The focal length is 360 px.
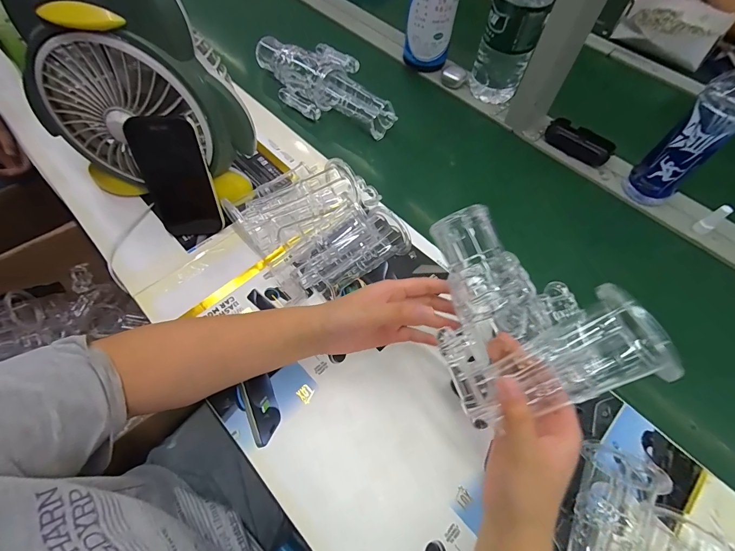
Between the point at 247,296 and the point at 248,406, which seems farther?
the point at 247,296

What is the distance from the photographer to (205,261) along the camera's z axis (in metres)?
0.48

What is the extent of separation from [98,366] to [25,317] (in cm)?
46.8

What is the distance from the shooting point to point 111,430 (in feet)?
1.08

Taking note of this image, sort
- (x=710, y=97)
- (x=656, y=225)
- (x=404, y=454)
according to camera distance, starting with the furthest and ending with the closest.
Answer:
1. (x=656, y=225)
2. (x=710, y=97)
3. (x=404, y=454)

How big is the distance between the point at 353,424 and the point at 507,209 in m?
0.42

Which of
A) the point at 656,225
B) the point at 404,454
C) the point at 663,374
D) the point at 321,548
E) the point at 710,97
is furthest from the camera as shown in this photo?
the point at 656,225

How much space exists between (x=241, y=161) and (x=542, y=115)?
1.707ft

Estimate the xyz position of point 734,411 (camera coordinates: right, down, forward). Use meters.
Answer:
(0.705, 0.260, 0.690)

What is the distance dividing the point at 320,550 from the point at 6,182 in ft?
4.16

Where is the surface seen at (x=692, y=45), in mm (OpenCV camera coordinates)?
(663, -470, 733)

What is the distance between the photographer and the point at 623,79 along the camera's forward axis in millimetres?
819

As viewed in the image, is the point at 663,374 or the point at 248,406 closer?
the point at 663,374

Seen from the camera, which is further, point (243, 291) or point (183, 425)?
point (183, 425)

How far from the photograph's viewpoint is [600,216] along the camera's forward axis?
1.958 ft

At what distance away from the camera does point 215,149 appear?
0.46 metres

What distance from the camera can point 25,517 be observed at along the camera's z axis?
8.44 inches

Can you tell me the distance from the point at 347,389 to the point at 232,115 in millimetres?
356

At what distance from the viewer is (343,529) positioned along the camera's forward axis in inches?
13.67

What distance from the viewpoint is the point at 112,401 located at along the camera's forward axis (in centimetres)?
33.0

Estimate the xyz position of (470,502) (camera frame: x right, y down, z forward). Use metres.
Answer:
(0.100, 0.221, 0.351)

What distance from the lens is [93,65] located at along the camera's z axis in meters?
0.37

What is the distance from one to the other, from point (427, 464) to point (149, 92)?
50.2cm
